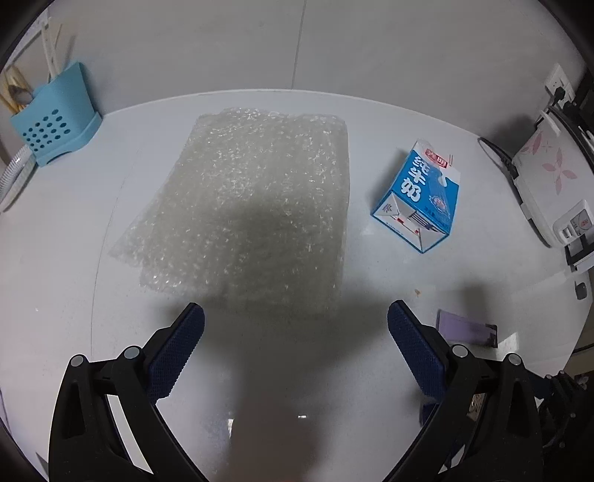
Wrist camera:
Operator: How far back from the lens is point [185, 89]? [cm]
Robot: 26.0
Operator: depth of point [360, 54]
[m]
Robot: 0.232
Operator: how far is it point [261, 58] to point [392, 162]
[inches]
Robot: 9.0
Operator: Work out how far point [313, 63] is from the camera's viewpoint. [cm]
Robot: 25.0
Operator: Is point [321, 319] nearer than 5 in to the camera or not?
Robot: no
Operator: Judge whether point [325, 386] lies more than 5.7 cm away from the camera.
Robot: yes
